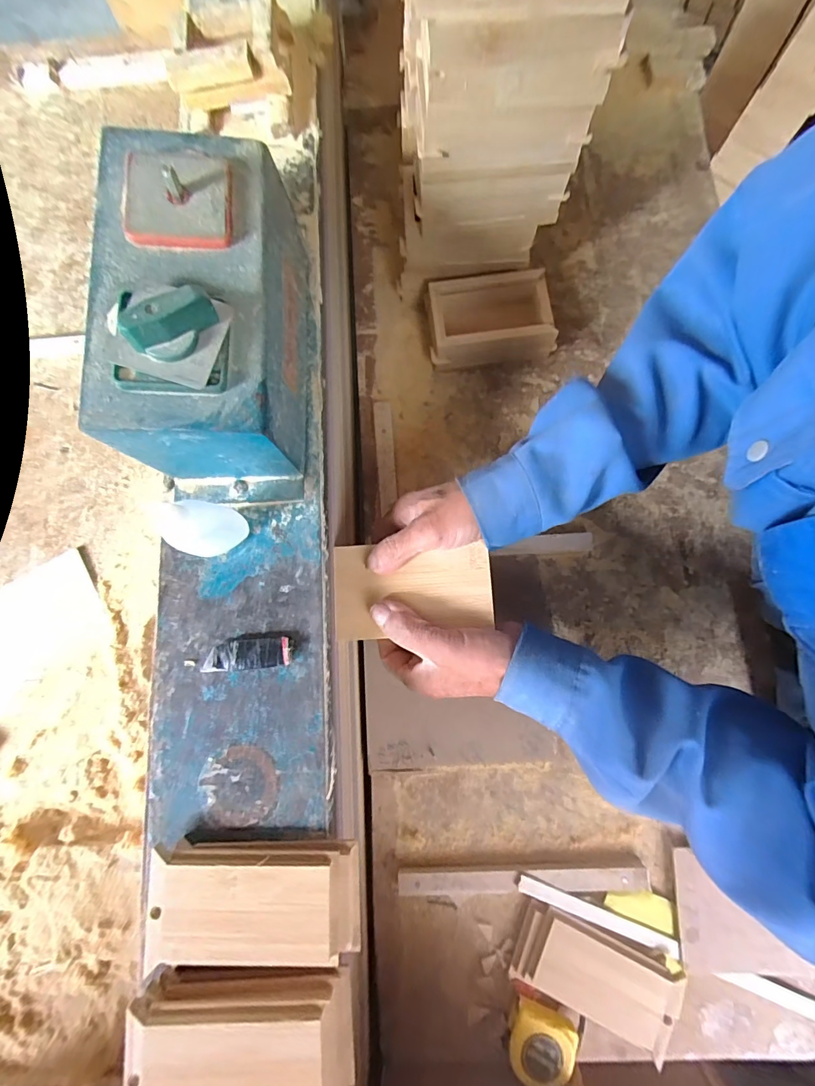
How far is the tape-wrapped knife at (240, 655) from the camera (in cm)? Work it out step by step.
Edge pixels: (185, 660), (294, 649)
Physical span parallel to the image plane ≈ 7.9 cm
Span in the image = √((294 - 185)² + (660 - 649)²) = 110 px
Focal length ≈ 440 px
Distance = focal length · physical span / span in the image = 440 · 7.9 / 110 = 31.6 cm
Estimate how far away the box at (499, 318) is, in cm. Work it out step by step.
Edge pixels: (428, 326), (553, 314)
Physical span parallel to the image plane ≈ 13.9 cm
Span in the image = √((553 - 428)² + (326 - 314)²) = 126 px
Distance = focal length · physical span / span in the image = 440 · 13.9 / 126 = 48.5 cm
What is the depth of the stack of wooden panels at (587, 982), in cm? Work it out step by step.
Edge pixels: (518, 930), (676, 1023)
Physical span parallel to the image plane ≈ 16.4 cm
Span in the image = √((676 - 518)² + (1023 - 930)²) = 183 px
Distance = focal length · physical span / span in the image = 440 · 16.4 / 183 = 39.4 cm
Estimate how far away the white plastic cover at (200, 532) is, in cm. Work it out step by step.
Edge pixels: (150, 511), (249, 532)
Physical span parallel to the image plane ≈ 6.8 cm
Span in the image = √((249 - 150)² + (532 - 511)²) = 101 px
Distance = focal length · physical span / span in the image = 440 · 6.8 / 101 = 29.6 cm
